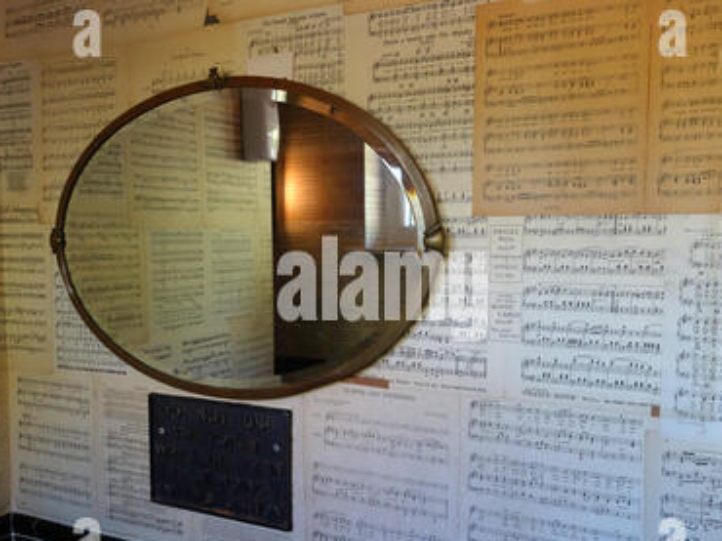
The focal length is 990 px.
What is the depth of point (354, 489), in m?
1.59
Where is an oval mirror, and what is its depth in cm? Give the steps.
Position in the image: (246, 239)
Edges: (55, 231), (441, 247)
Span in the image = √((441 - 55)² + (247 - 231)²) = 386 px
True span ≈ 63.4 cm
Distance from the camera = focal length × true span / span in the image = 990 × 63.4 / 386 = 162.6 cm
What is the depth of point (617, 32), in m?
1.39
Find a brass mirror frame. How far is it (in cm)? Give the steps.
Position in the image: (328, 112)
Edges: (59, 268), (430, 190)
Span in the image = √((430 - 59)² + (268 - 190)²) = 379 px
True span ≈ 58.2 cm
Distance from the camera = focal length × true span / span in the image = 990 × 58.2 / 379 = 152.0 cm
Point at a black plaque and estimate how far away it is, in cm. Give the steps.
Position in the image: (221, 459)
Edges: (151, 426), (289, 491)
Span in the image = √((289 - 151)² + (491 - 426)²) = 153 px
True span ≈ 26.2 cm
Distance from the camera = focal length × true span / span in the image = 990 × 26.2 / 153 = 169.5 cm
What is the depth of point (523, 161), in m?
1.45
